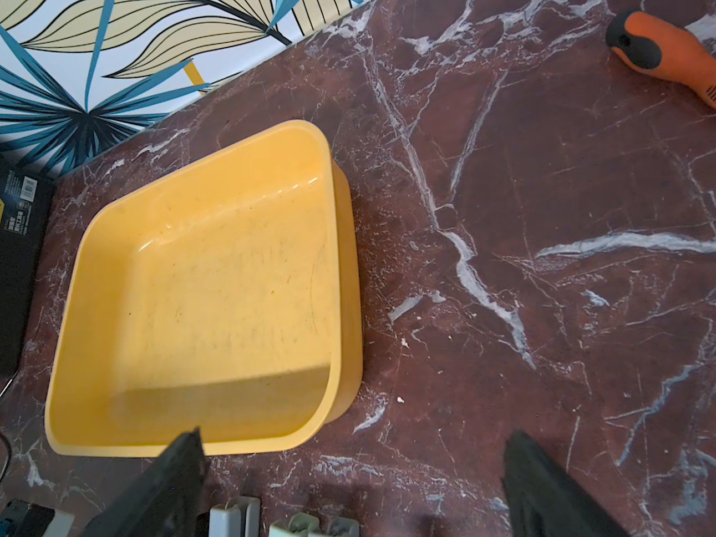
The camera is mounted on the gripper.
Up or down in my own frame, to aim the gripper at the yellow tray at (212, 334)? down
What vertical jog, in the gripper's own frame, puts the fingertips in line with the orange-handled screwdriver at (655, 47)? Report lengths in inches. up by 3.2 inches
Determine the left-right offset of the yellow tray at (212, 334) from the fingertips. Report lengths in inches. left by 5.8 inches
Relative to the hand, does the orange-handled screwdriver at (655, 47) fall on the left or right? right
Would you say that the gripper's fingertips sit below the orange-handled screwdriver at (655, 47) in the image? yes
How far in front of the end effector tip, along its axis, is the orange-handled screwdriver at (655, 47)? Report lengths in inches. 8.6 inches
